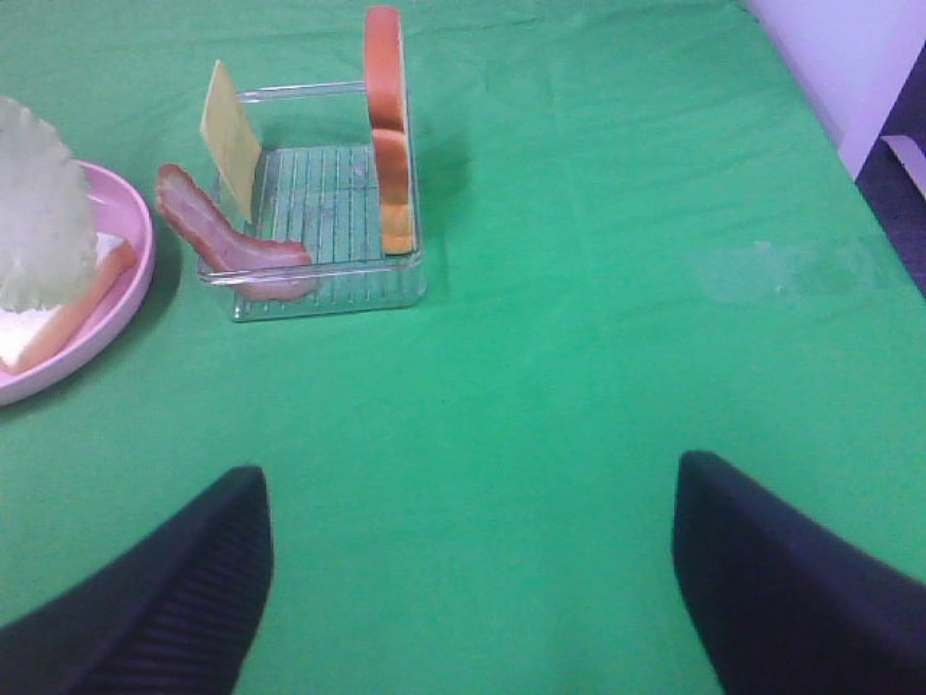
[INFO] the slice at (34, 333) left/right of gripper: Left.
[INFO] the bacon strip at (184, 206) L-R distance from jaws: Left: 15.3 cm.
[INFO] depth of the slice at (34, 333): 42.3 cm.
